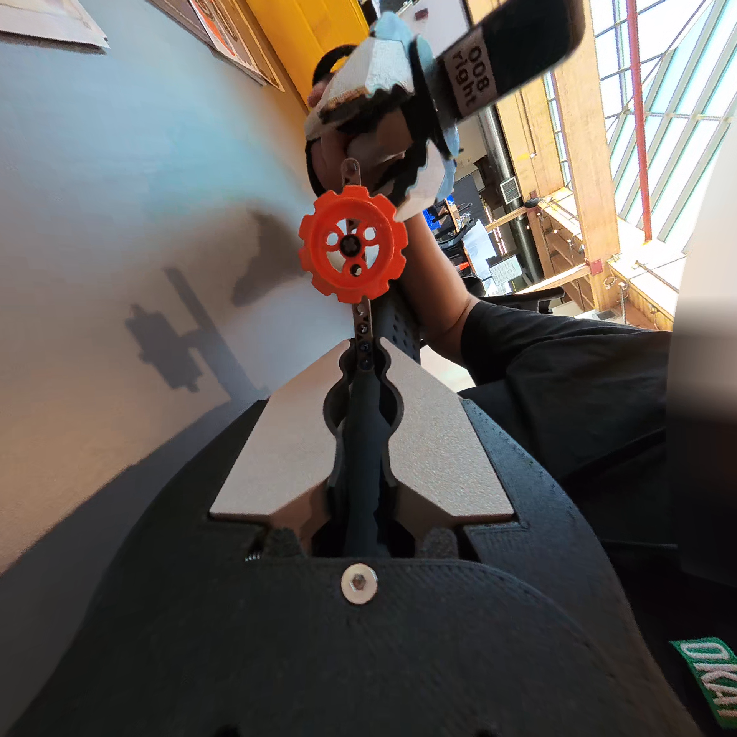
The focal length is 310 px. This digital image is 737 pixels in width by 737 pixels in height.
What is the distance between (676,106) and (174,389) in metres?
7.74

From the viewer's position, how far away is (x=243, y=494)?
6.8 cm

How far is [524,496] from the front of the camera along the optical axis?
67mm

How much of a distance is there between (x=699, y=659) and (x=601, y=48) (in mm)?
7728

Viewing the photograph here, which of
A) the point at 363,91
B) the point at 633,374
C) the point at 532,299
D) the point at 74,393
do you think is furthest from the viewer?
the point at 532,299

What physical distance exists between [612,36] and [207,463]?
7.79 m

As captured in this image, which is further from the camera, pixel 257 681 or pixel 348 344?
pixel 348 344

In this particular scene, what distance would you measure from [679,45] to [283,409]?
7.81 meters

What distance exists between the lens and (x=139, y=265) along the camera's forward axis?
128 millimetres

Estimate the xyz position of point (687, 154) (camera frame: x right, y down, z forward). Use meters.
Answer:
(4.905, -3.283, 4.752)

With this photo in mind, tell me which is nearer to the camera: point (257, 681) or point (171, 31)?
point (257, 681)

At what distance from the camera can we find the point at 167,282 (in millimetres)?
137

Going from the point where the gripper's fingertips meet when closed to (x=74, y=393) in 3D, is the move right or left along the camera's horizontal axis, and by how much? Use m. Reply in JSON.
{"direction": "left", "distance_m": 0.090}

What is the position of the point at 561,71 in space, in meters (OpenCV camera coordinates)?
(2.775, -4.272, 4.449)

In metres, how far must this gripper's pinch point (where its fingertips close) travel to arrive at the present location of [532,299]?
0.92

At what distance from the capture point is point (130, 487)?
99mm

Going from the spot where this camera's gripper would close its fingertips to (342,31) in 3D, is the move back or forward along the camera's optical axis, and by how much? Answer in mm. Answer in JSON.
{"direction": "forward", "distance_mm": 202}

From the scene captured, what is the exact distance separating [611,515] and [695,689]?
8.5cm

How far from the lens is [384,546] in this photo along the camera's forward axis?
6.72 inches

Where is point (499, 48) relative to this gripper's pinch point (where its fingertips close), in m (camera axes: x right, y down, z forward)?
(0.084, -0.189, 0.043)

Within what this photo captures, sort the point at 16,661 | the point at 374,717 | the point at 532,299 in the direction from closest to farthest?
the point at 374,717 → the point at 16,661 → the point at 532,299

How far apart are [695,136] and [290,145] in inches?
286.28

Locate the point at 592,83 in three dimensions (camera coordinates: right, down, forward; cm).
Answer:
(326.2, -415.1, 450.3)

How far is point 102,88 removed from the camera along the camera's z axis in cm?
14.3

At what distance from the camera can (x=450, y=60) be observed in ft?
0.71

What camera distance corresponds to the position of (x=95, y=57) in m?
0.15

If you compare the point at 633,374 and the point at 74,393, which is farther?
the point at 633,374
